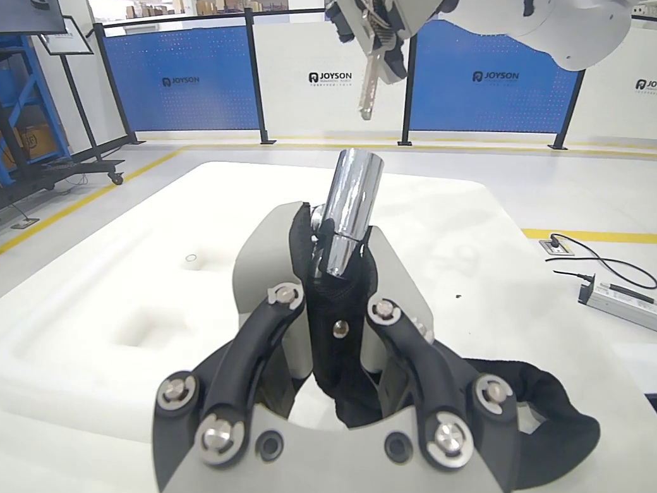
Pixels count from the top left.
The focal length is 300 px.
The real width of the chrome cylinder at (355, 182) is roughly eighteen millimetres.
The overall length of the chrome cylinder at (355, 182) works out to fifty-one millimetres.
The chrome cylinder at (355, 182) has a depth from the camera of one hundred eighteen millimetres.
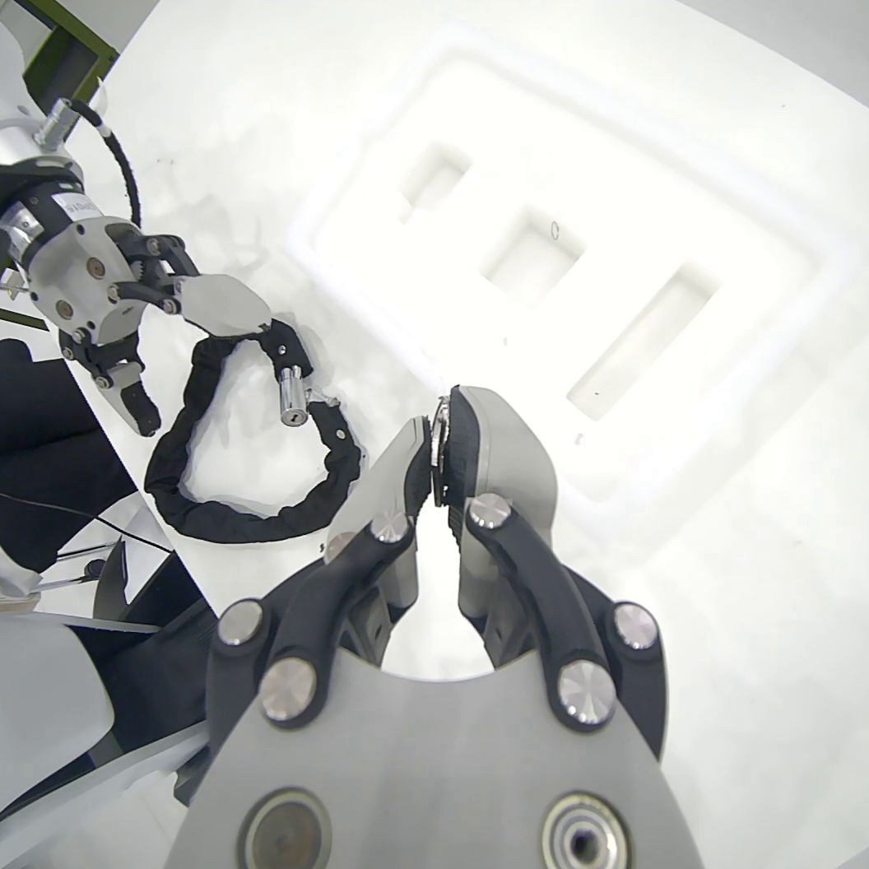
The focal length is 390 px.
The real width of the white foam tray is roughly one hundred ninety-three millimetres.
The white foam tray has a depth from the camera of two hundred forty-four millimetres.
